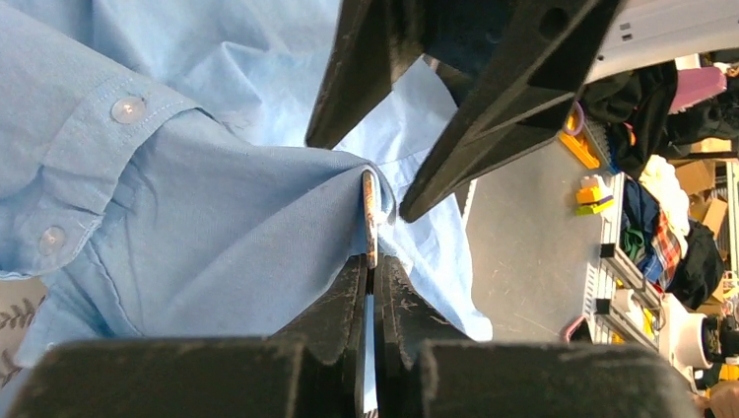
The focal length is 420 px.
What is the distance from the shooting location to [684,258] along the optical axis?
1210 mm

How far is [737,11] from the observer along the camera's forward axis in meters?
0.360

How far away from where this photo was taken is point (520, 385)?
0.100 ft

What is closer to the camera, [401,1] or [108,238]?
[401,1]

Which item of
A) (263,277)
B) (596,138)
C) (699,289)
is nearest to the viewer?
(263,277)

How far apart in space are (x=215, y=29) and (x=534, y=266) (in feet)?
1.702

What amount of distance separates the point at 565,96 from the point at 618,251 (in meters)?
0.752

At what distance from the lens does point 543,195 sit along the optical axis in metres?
0.671

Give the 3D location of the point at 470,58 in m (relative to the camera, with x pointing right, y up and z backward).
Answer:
(0.045, 0.067, -0.186)

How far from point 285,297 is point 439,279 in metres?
0.306

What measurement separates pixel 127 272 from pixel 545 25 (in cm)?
21.2

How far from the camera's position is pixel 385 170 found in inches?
17.46

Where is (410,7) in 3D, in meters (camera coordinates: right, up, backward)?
(0.017, 0.082, -0.171)

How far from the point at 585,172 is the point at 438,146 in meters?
0.745

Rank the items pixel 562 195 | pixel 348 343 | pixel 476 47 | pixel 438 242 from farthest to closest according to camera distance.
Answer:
pixel 562 195
pixel 438 242
pixel 476 47
pixel 348 343

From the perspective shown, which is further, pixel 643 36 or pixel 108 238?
pixel 643 36

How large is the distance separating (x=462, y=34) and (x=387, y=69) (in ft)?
0.116

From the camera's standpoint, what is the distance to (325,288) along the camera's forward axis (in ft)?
0.478

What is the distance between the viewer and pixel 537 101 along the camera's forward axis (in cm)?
15.2

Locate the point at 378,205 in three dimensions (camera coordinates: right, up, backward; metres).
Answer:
(0.003, 0.001, -0.139)

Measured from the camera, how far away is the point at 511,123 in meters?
0.165

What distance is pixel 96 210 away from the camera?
0.197 m
